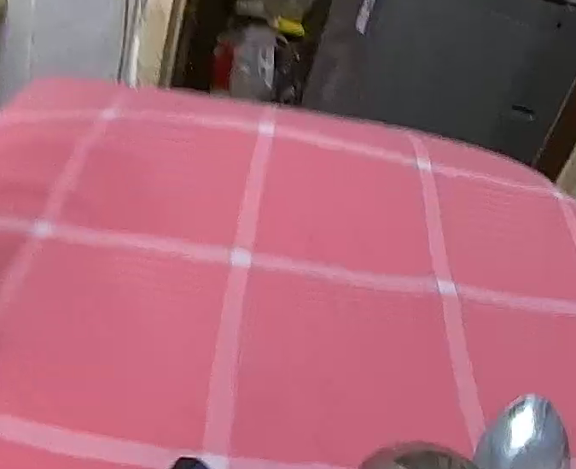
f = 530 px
Could you tell me how far apart the spot at pixel [564, 155] and the spot at pixel [423, 412] really are? (Unit: millimetres)

786

Compute the depth of the spot at pixel [423, 412] in camera coordinates. (Unit: millimetres)

191

Which of these two is further from the camera: the spot at pixel [214, 242], the spot at pixel [564, 155]?

spot at pixel [564, 155]

So is the spot at pixel [326, 313] further from the camera than 440mm, would you say?

no

Depth to the spot at pixel [527, 270], please. (Unit: millimetres)

272

How far away does the spot at pixel [217, 382] sit from the point where this was shot? (Unit: millimetres)

188

What distance separates the spot at pixel [535, 369] from the camera? (Unit: millimetres)

215

